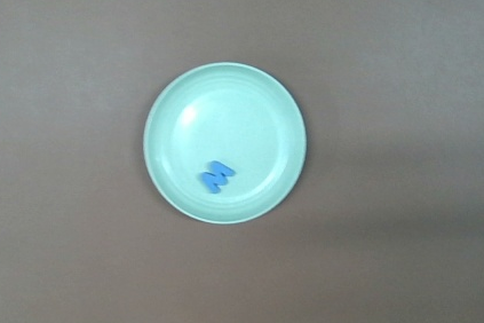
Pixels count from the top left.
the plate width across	20.2 centimetres
